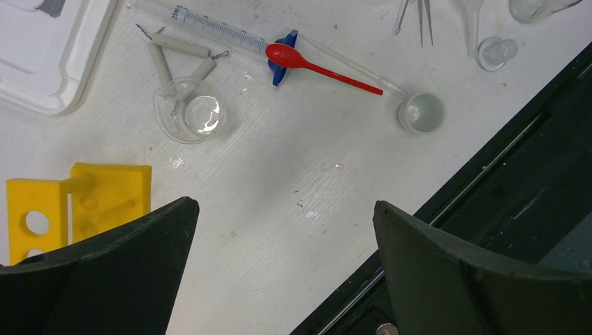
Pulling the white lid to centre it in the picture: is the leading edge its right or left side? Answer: right
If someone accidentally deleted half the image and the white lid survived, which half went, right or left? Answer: right
